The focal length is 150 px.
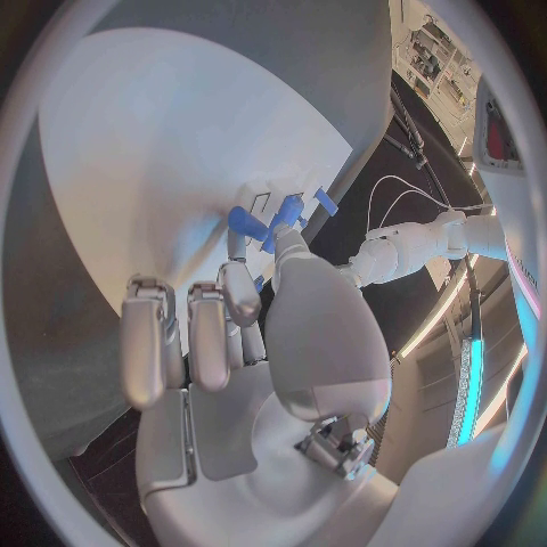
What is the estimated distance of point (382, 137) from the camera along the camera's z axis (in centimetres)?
40.1

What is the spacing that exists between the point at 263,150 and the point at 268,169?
0.059 ft

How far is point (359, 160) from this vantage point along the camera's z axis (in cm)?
36.8

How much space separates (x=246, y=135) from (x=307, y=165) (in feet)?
0.334

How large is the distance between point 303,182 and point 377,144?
550 millimetres

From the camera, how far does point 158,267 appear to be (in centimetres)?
9.1

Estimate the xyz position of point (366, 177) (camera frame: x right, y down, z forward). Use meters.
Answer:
(0.429, -0.335, 0.539)

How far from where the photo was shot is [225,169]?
8.3cm

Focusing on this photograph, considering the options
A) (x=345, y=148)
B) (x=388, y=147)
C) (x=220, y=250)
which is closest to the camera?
(x=220, y=250)

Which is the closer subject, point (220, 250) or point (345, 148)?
point (220, 250)

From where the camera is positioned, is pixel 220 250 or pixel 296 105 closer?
pixel 296 105

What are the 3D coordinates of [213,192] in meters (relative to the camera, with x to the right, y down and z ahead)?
(-0.035, -0.041, 0.089)

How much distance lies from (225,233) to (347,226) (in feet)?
2.224

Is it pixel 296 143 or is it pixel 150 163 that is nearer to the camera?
pixel 150 163

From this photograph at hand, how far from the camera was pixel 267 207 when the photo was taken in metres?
0.131

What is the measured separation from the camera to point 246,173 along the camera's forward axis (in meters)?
0.099

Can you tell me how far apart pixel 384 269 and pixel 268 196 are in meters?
0.327

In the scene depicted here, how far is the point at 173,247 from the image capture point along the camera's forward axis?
9.2cm

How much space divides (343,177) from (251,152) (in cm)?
37.4

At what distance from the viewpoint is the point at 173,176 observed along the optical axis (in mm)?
61

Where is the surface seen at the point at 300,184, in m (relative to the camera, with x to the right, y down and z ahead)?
(0.039, -0.087, 0.172)

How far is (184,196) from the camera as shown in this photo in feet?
0.242

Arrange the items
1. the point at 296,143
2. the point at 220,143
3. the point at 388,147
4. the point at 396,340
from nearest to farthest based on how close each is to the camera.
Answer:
1. the point at 220,143
2. the point at 296,143
3. the point at 388,147
4. the point at 396,340
